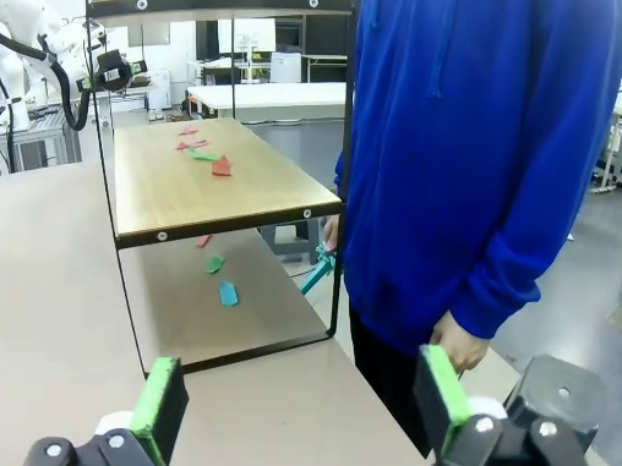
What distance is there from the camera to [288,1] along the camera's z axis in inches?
12.07

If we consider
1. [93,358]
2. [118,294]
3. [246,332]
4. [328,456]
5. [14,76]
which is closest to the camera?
[328,456]

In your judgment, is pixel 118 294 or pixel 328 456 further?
pixel 118 294

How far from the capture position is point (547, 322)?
6.202ft

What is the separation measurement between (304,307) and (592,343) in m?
1.844

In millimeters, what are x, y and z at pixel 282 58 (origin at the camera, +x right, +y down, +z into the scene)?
(-349, -2257, 5377)

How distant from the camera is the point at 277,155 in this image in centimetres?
52.8

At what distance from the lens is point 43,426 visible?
32.9 centimetres

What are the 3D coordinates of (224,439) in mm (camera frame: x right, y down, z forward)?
(-73, 179, 348)

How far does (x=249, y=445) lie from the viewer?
344 mm

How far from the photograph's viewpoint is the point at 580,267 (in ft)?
7.828

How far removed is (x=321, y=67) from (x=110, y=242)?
22.081ft

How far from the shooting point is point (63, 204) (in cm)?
76.9

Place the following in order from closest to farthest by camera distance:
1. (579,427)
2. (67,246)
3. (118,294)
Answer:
(118,294)
(67,246)
(579,427)

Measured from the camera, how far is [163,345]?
452 mm

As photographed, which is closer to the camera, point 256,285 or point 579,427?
point 256,285

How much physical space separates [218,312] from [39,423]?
246mm

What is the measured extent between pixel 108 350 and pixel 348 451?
27.5 cm

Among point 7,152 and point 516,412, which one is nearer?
point 516,412

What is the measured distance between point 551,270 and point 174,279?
7.839 ft

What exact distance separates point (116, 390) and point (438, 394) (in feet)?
1.218

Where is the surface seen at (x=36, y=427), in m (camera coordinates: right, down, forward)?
(-0.253, 0.183, 0.325)

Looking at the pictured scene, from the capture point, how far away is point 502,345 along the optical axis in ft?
5.731
